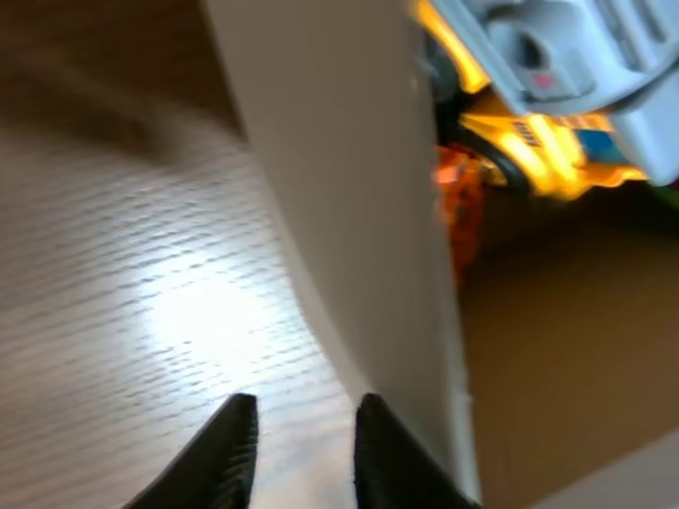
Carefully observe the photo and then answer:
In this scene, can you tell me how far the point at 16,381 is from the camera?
137mm

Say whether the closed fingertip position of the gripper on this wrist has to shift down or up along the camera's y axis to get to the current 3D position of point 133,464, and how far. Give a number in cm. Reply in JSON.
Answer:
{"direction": "down", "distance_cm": 4.6}

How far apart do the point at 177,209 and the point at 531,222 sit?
4.57 inches

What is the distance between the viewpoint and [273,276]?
0.512 feet

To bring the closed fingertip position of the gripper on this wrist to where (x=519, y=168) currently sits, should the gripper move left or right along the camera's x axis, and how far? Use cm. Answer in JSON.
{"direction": "right", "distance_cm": 5.8}

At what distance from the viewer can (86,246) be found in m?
0.129

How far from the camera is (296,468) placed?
0.198 meters

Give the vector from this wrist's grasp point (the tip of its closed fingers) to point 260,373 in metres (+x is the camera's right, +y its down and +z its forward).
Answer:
(-0.020, 0.011, 0.076)

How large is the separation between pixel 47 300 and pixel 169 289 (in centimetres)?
3.6

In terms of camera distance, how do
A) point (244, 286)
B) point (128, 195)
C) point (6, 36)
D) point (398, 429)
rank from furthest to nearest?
point (244, 286), point (128, 195), point (6, 36), point (398, 429)

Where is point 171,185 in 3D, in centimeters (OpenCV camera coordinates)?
(-5.0, -2.0, 13.2)

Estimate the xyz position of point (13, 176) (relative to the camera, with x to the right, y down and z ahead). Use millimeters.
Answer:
(-88, -21, 115)

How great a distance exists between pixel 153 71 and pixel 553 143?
4.09 inches

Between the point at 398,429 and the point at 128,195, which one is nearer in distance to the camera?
the point at 398,429

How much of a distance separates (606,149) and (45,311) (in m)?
0.158

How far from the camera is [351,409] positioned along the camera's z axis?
195mm

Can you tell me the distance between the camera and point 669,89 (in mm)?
88

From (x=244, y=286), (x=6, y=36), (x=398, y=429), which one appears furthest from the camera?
(x=244, y=286)

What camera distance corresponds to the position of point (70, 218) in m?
0.124

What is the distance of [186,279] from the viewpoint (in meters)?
0.145

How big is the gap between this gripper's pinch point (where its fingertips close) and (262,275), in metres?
0.067

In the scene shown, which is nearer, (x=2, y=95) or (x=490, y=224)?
(x=2, y=95)

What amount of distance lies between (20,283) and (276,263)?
78 millimetres

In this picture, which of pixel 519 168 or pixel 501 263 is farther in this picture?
pixel 501 263

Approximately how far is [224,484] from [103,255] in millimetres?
93

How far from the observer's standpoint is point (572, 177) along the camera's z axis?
12.4 centimetres

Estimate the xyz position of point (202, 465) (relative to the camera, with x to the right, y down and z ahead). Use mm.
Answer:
(-19, 30, 62)
